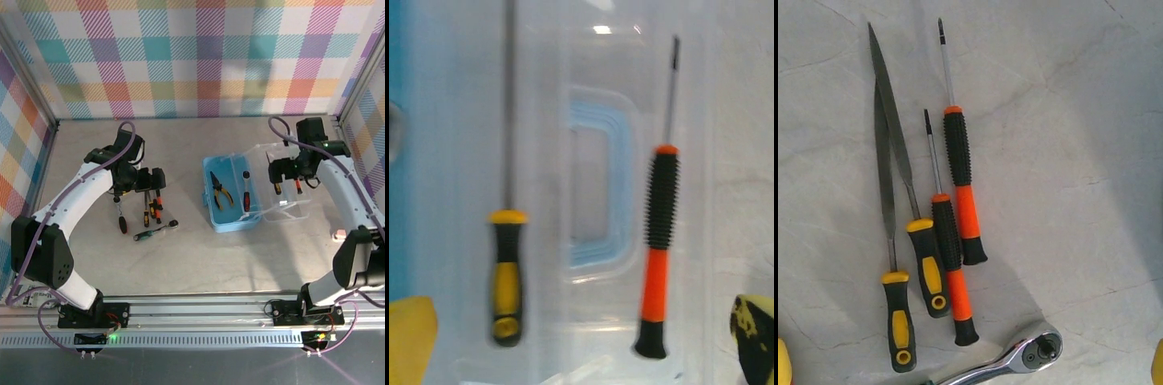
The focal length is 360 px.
What depth would a depth sensor at the camera report for the loose screwdrivers located at (960,174) in metres?
0.215
What up/down adjustment of the end effector, in its own frame, centers it on the loose screwdrivers located at (960,174) in metres? Use signs: + is down.
-0.003
How far to the left or right of where the gripper is pointing is the loose screwdrivers located at (960,174) in metres? Positive means right.
-0.005
